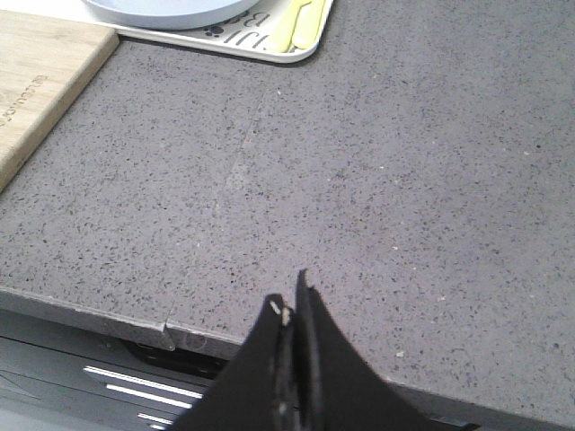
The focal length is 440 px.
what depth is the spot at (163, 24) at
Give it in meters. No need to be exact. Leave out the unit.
0.42
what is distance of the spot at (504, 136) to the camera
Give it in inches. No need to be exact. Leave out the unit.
15
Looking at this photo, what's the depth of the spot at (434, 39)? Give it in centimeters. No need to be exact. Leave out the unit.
45
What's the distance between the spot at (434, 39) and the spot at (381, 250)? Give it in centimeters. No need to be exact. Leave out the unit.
26
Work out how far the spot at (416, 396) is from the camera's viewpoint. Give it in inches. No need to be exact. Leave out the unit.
10
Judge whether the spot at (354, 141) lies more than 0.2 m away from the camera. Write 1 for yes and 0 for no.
1
